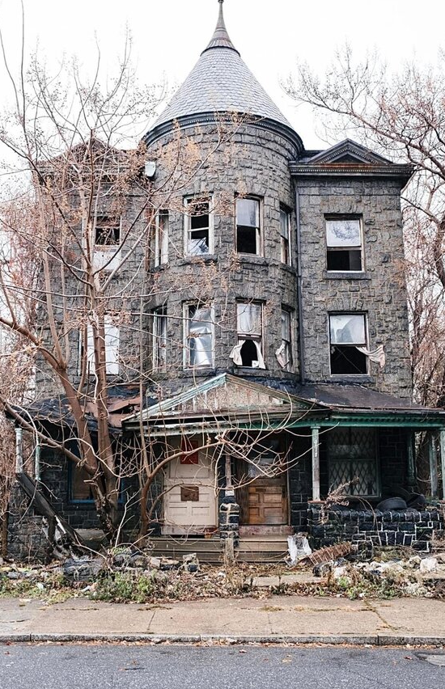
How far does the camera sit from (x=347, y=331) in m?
19.6

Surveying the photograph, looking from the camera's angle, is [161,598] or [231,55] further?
[231,55]

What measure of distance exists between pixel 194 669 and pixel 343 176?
52.1ft

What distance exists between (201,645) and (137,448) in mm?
6492

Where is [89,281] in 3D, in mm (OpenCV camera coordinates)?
(-2600, -1239, 13455)

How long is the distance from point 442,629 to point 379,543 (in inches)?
191

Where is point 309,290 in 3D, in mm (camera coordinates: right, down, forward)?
(2472, -1528, 19638)

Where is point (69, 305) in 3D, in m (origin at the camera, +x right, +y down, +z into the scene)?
(-4.11, -1.05, 18.46)

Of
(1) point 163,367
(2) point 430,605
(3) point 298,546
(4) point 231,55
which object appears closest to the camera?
(2) point 430,605

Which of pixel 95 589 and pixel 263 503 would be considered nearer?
pixel 95 589

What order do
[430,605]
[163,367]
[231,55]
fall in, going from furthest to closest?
[231,55]
[163,367]
[430,605]

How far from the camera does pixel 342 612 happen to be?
10147mm

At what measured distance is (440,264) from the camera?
20.1 m

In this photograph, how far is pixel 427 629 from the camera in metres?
9.08

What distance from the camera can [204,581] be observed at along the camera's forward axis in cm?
1200

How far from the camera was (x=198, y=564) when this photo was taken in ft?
43.4

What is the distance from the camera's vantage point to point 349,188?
2031 cm

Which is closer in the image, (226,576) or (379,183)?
(226,576)

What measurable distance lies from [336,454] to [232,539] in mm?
4532

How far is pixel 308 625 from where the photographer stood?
9356 mm

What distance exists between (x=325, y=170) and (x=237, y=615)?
14.0m

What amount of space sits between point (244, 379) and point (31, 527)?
19.7ft

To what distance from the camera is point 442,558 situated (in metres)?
12.9
